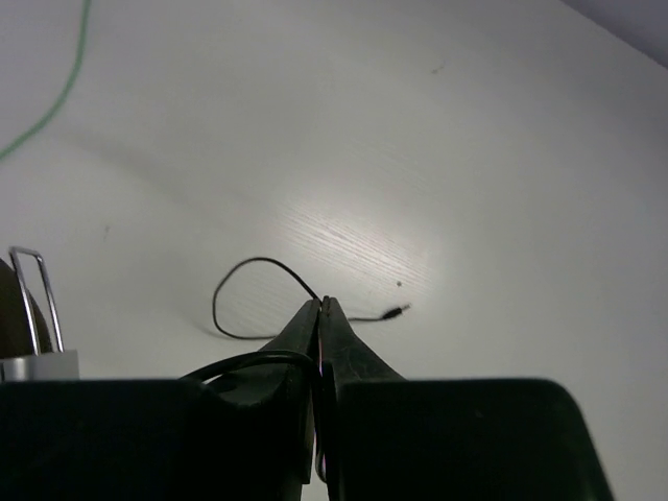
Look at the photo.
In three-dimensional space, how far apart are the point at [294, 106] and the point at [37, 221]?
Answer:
From the point at [294, 106] to the point at [37, 221] it is 25.8cm.
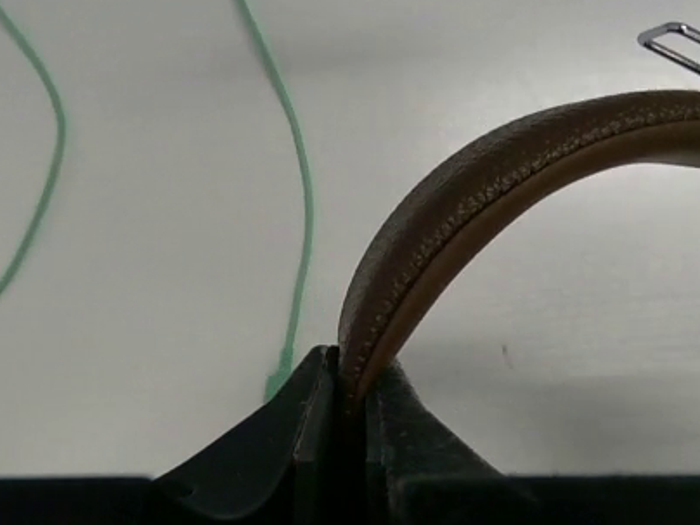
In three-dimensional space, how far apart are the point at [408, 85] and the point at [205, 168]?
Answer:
From the point at [408, 85] to the point at [205, 168] it is 11.1cm.
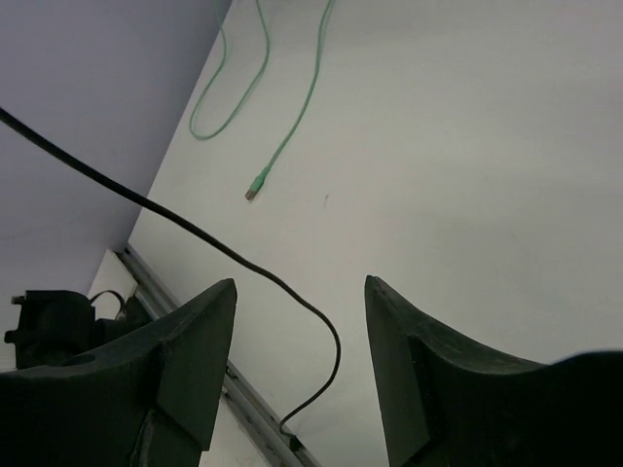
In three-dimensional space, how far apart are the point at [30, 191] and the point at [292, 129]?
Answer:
From the point at [30, 191] to the point at [292, 129] it is 48.5cm.
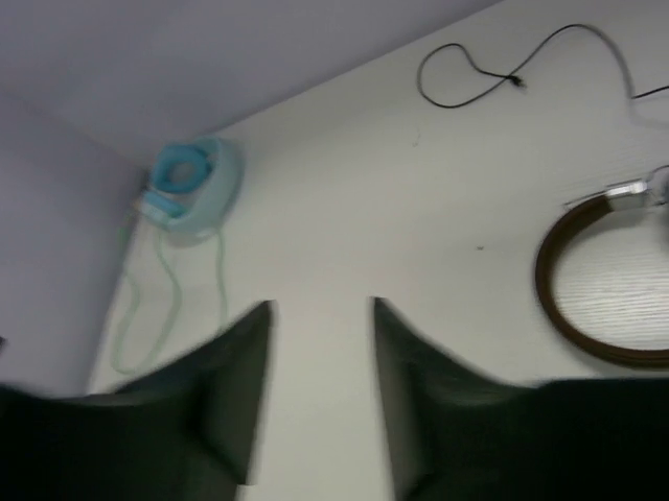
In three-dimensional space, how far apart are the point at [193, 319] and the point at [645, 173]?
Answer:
From the point at [193, 319] to the point at [645, 173] it is 60.7cm.
